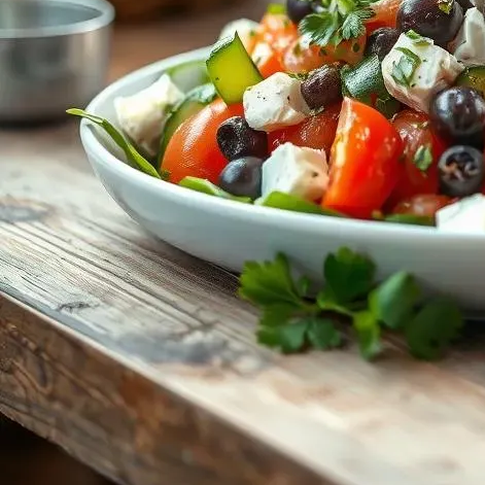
> wondering how long the sprig of parsley on table seen at (346, 308) is
No need to be exact.
approximately 72 mm
> Please tell me the depth of the sprig of parsley on table seen at (346, 308) as seen from the camera. No need to be exact.
approximately 859 mm
